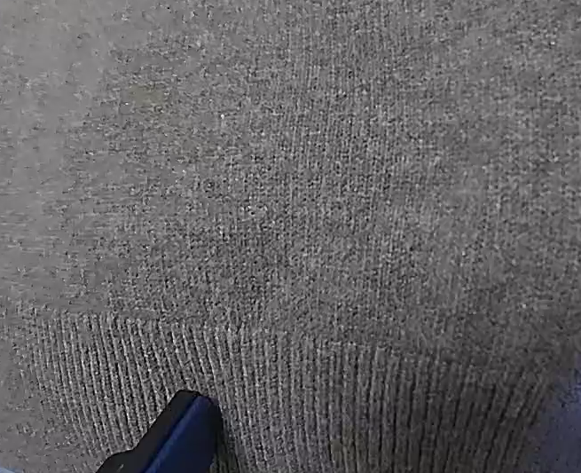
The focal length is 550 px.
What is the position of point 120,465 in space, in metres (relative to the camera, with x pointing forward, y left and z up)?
(0.091, 0.033, -0.041)

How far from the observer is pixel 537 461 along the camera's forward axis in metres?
0.091

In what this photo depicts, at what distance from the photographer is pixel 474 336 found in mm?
92

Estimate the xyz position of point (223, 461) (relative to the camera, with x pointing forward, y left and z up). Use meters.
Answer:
(0.117, 0.017, -0.051)

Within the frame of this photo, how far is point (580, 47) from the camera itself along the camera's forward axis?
3.22 inches

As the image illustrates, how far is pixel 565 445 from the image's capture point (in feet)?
0.292

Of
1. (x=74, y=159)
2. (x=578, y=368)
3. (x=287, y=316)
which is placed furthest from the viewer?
(x=74, y=159)

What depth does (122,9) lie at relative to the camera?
13.1 centimetres

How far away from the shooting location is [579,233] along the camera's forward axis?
84mm

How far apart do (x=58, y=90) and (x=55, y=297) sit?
0.056 m

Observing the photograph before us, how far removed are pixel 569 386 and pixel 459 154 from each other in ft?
0.155

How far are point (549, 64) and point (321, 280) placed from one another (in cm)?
5.8

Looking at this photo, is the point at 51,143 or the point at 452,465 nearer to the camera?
the point at 452,465

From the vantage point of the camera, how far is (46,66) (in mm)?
145

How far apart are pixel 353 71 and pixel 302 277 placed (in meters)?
0.041

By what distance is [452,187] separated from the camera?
0.305 feet

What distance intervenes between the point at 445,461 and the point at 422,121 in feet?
0.212

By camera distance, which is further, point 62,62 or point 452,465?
point 62,62

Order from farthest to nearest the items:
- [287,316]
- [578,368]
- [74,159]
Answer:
1. [74,159]
2. [287,316]
3. [578,368]

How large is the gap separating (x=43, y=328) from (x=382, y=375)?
0.314 feet

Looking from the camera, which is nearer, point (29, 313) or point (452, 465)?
point (452, 465)

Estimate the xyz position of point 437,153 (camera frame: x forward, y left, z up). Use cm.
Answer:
(9.4, -2.6, 1.5)

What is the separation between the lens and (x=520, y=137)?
87 mm
